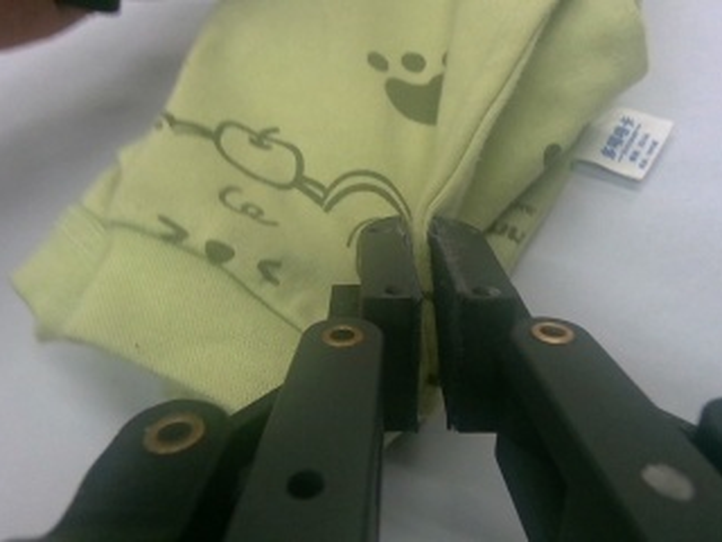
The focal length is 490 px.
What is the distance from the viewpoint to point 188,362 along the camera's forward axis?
0.396ft

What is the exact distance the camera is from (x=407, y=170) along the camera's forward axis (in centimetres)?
12.3

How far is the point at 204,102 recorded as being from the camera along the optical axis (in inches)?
5.70

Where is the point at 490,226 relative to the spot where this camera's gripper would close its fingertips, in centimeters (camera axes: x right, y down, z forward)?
(1.8, -1.7, 0.7)

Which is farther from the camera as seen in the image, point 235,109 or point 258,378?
point 235,109

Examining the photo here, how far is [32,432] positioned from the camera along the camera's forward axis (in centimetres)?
13.9

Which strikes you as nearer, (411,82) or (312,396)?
(312,396)

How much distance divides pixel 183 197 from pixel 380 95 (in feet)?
0.199

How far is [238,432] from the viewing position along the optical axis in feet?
0.205

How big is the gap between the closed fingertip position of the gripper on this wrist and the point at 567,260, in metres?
0.040

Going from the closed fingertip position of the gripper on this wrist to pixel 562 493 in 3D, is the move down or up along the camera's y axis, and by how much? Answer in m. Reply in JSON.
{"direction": "down", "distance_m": 0.021}

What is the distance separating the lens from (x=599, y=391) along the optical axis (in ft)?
0.195

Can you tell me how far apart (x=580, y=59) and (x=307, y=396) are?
3.92 inches

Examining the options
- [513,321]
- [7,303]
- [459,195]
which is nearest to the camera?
[513,321]

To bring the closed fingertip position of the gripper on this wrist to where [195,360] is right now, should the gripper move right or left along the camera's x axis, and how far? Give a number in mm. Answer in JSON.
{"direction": "left", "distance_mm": 54}

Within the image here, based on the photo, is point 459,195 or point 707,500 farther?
point 459,195

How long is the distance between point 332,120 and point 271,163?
0.81 inches

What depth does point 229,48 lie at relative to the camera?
0.485 ft

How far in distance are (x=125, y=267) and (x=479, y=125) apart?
0.316ft

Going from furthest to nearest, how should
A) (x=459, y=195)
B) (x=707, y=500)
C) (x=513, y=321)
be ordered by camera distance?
(x=459, y=195), (x=513, y=321), (x=707, y=500)

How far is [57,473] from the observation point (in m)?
0.130

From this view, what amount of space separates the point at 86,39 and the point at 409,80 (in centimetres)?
19.2

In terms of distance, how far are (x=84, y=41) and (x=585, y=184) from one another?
0.790 ft

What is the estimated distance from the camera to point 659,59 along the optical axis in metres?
0.154

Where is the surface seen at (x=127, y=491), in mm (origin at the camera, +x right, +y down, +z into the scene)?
(-25, 23, 52)

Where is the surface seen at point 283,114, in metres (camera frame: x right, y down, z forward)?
(-0.022, -0.044, 0.140)

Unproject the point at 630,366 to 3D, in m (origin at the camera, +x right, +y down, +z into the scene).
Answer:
(0.058, 0.021, 0.103)
